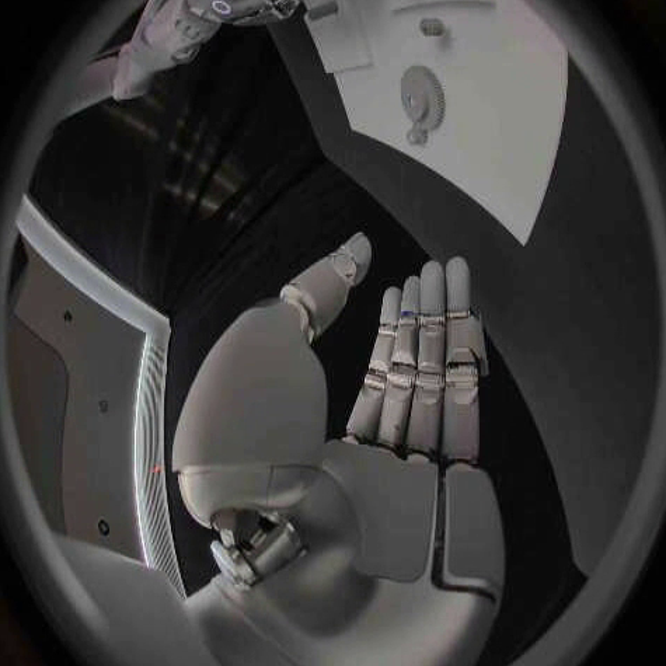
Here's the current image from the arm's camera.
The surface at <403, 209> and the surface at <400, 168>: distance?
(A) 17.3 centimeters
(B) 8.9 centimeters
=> B
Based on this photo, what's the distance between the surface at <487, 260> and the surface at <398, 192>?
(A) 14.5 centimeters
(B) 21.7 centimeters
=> B
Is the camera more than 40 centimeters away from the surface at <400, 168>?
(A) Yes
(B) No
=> B
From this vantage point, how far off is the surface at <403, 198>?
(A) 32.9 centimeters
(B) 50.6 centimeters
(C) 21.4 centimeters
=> A
